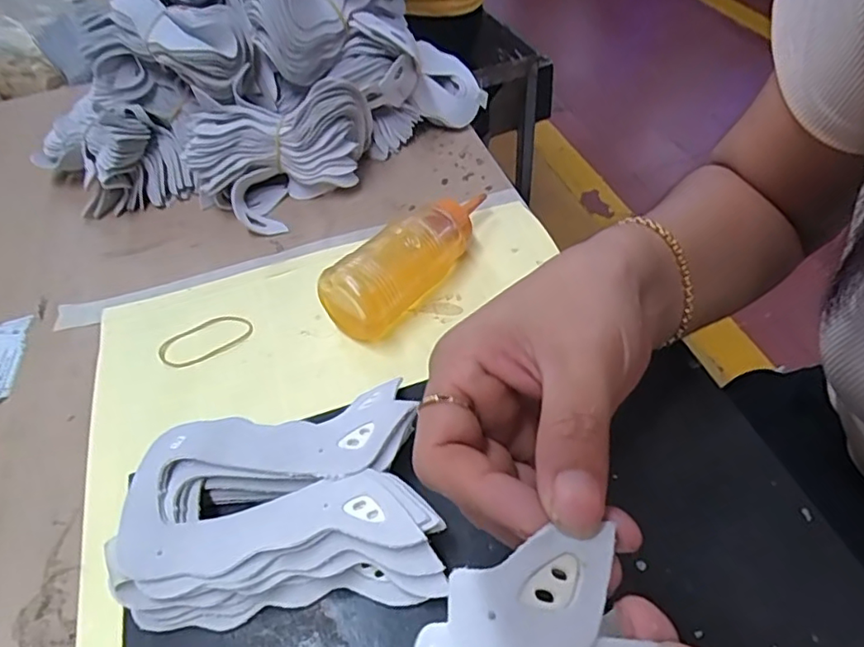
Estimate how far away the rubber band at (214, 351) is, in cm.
38.4
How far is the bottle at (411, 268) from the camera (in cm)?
39.0
